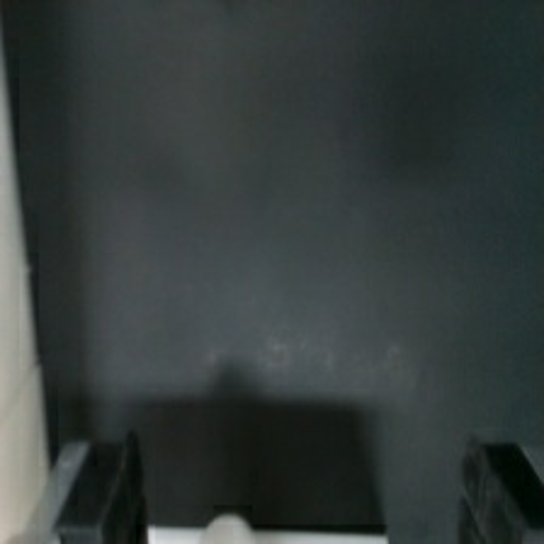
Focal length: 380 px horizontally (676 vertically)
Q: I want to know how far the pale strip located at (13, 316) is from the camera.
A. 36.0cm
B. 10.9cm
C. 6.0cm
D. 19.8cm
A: B
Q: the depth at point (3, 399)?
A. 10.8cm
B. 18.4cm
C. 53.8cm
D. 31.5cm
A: A
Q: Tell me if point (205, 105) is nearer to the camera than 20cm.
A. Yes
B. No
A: A
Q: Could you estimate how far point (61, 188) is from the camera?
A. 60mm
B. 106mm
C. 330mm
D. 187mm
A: B
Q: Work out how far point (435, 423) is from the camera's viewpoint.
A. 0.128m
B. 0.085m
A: A
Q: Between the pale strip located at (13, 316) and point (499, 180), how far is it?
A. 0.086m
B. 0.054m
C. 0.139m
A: C
